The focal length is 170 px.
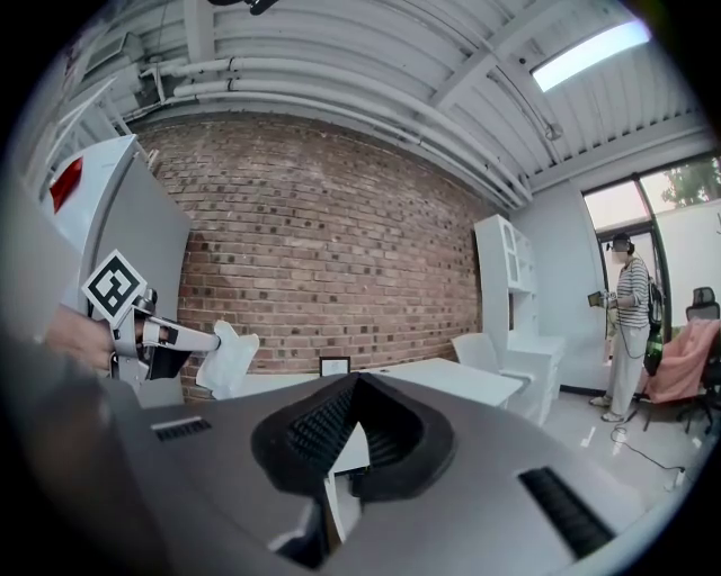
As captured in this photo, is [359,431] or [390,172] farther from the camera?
[390,172]

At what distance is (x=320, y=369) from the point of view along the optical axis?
770mm

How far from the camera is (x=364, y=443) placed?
1.164ft

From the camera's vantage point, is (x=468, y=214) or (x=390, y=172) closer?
(x=390, y=172)

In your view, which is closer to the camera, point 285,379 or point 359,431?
point 359,431

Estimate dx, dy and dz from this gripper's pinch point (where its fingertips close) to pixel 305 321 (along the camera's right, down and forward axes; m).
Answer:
(-0.280, 0.114, 0.745)

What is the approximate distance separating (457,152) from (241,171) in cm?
175.1

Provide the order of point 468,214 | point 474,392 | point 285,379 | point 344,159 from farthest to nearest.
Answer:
point 468,214 → point 344,159 → point 285,379 → point 474,392

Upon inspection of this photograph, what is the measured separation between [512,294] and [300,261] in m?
2.26

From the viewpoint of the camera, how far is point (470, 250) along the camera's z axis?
1.44 meters

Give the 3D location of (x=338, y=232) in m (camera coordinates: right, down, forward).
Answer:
(-0.133, -0.332, 0.962)

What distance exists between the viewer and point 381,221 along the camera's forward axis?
1081 mm

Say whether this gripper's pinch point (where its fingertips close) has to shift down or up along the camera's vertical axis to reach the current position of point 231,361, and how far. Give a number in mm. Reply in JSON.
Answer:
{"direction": "down", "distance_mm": 48}

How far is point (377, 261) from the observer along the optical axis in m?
1.04

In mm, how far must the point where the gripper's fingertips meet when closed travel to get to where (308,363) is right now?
848

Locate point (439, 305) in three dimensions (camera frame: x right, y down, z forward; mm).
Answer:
(590, 123, 1210)

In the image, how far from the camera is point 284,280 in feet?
2.72

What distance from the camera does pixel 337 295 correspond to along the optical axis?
0.93 meters

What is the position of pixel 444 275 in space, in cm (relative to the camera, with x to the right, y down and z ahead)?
(65.1, -11.0, 125.6)

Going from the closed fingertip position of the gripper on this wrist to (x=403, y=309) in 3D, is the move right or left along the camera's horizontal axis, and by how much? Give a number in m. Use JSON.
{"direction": "right", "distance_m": 0.282}

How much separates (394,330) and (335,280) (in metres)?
0.48

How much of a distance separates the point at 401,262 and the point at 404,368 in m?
0.67

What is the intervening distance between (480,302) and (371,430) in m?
1.76

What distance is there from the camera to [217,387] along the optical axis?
0.18 metres

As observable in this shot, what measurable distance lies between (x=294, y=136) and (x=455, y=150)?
4.480 feet

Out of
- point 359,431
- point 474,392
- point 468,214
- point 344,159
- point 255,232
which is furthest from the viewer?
point 468,214

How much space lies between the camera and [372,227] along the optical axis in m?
1.05
